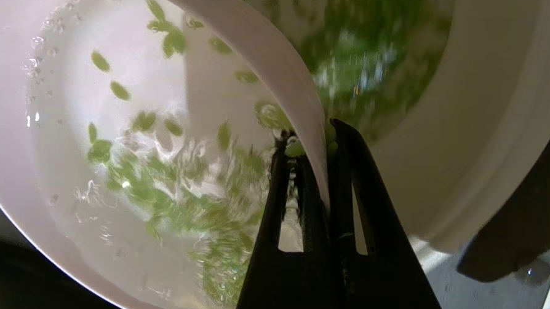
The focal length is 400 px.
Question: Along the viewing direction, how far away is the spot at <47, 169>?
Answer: About 0.169 m from the camera.

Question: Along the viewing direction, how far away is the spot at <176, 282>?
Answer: The depth is 0.165 m.

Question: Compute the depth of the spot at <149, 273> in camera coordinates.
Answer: About 0.166 m from the camera.

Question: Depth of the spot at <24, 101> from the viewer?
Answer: Roughly 0.159 m.

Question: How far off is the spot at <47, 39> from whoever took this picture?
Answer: Estimated at 0.148 m.

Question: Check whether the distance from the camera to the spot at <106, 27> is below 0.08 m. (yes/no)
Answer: no

